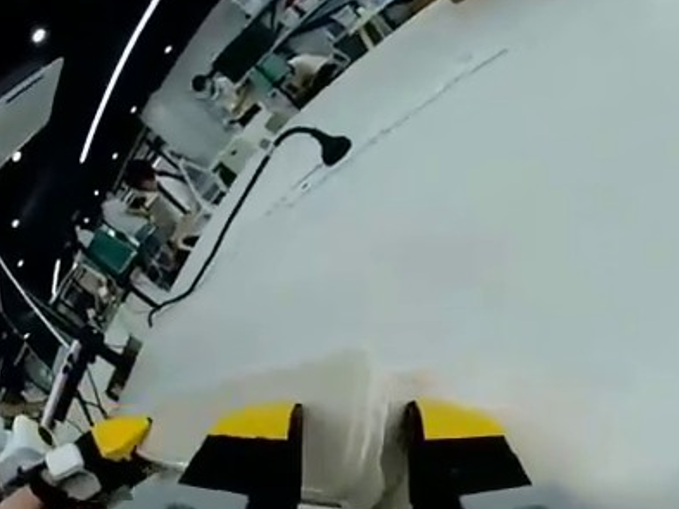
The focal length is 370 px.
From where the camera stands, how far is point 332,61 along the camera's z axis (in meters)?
4.10

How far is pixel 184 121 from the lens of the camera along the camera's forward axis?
578.7 centimetres

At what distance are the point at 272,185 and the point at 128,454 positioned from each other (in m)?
0.45

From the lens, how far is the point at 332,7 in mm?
4568

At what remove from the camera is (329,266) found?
256mm

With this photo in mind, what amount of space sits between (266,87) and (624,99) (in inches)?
175.77

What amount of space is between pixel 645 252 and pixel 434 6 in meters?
0.77

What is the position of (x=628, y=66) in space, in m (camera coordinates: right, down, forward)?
(0.161, -0.103, 0.135)

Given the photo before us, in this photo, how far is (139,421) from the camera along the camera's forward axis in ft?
0.75

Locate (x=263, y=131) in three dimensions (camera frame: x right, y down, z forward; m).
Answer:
(-0.833, -1.330, 3.762)

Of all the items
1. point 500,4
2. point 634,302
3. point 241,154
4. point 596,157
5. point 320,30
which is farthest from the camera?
point 320,30

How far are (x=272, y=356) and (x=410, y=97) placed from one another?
11.27 inches

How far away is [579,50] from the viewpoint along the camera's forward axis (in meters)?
0.18

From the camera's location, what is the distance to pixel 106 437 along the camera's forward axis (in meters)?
0.21

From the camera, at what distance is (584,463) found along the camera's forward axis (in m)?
0.07

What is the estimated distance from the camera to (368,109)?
438mm

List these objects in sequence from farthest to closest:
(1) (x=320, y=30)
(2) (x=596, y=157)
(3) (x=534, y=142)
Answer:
1. (1) (x=320, y=30)
2. (3) (x=534, y=142)
3. (2) (x=596, y=157)

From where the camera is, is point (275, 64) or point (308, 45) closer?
point (275, 64)

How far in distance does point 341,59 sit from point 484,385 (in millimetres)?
4798

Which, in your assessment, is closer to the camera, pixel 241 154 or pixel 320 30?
pixel 241 154

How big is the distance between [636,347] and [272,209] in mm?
445

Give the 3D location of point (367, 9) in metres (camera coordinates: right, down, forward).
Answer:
(0.229, -2.131, 2.655)

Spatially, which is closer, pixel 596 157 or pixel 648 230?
pixel 648 230
